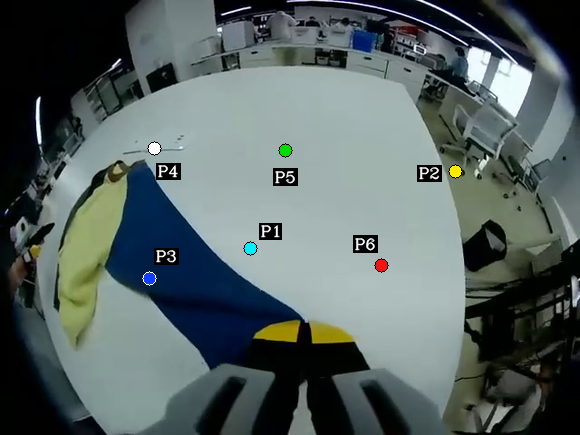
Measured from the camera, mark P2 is 141 cm away.
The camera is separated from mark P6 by 17 cm.
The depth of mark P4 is 28 cm.
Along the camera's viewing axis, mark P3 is 15 cm out.
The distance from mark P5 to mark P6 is 19 cm.
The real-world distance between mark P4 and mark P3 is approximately 30 cm.
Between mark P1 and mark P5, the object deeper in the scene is mark P5.
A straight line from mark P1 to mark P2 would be 214 cm long.
